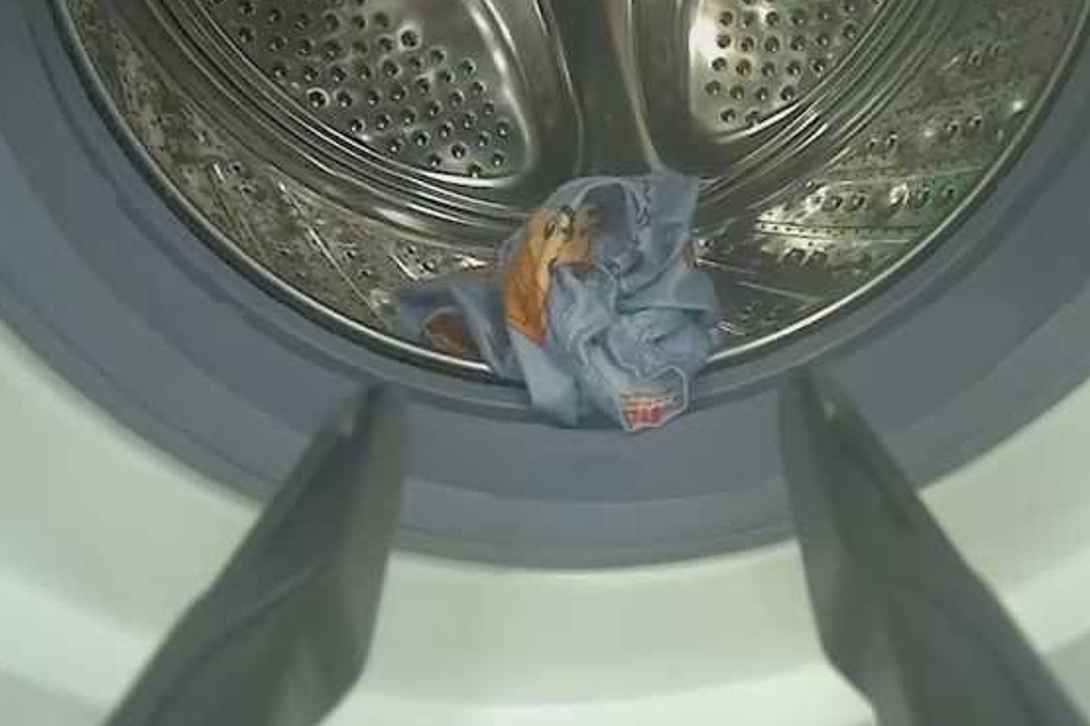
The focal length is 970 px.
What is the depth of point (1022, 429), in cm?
29.7
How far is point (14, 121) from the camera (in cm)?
22.4
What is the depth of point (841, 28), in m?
0.587
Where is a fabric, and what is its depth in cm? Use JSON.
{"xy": [581, 317], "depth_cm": 33.4}
